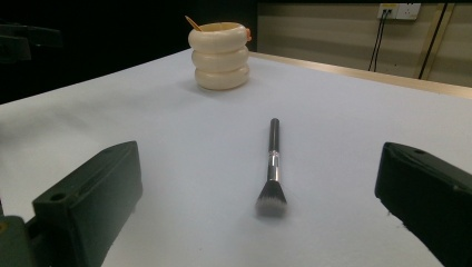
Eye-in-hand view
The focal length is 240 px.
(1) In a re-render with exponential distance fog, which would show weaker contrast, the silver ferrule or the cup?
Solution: the cup
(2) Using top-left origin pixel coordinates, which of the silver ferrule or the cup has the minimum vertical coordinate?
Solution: the cup
